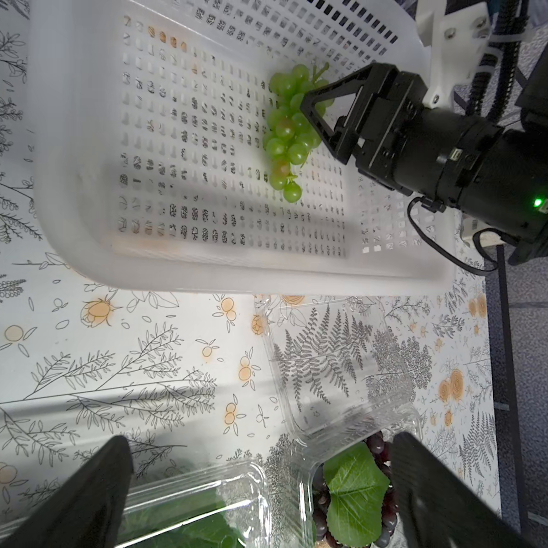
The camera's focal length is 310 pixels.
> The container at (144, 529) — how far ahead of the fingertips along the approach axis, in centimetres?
3.6 cm
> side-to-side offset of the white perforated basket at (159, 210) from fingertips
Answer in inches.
Left: 3.1 in
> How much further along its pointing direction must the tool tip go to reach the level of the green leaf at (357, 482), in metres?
0.101 m
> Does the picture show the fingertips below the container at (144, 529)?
No
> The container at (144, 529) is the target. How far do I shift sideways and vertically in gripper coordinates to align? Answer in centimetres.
Left: 6.6 cm, down: 12.1 cm
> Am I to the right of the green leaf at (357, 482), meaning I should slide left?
No
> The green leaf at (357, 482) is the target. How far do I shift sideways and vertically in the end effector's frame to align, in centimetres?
Right: 8.9 cm, down: 18.9 cm
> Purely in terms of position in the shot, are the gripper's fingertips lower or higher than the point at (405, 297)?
Lower
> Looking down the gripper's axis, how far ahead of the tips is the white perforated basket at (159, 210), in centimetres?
18.2 cm
